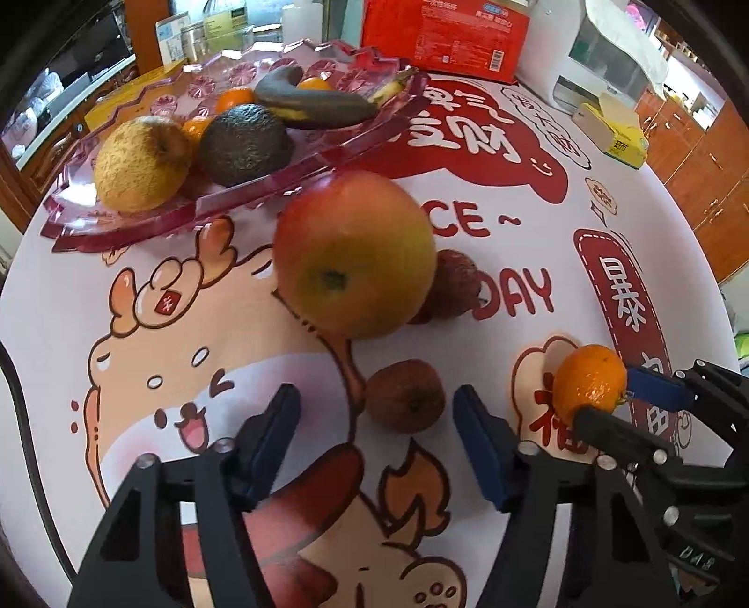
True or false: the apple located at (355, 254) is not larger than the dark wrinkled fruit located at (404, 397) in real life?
False

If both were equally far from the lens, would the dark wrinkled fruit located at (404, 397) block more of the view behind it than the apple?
No

